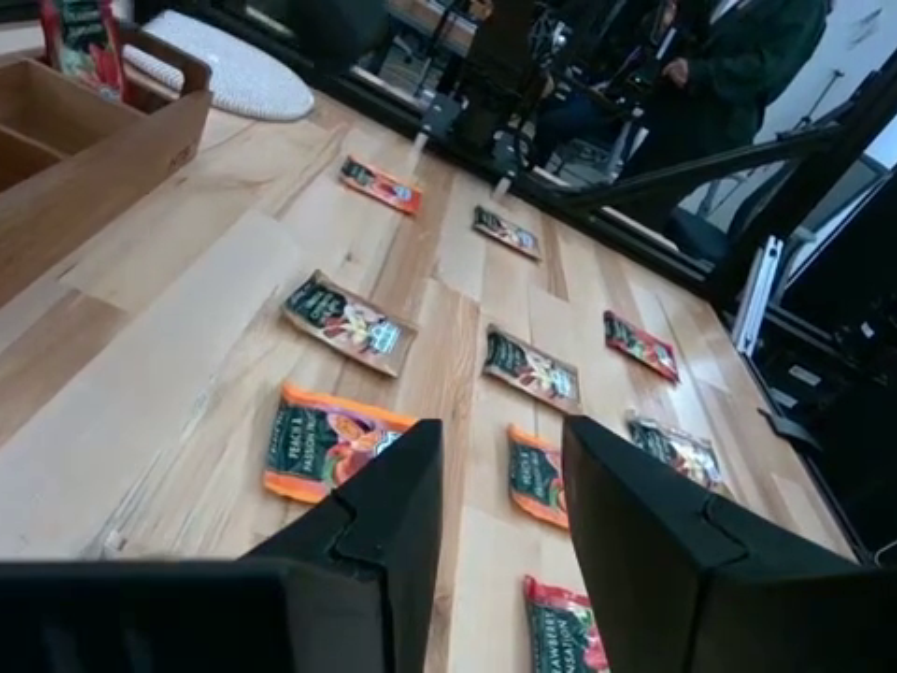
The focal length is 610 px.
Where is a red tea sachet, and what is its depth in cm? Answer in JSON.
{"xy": [94, 64], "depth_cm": 35.2}
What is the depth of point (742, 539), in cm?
6.3
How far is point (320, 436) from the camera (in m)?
0.276
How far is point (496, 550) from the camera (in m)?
0.281
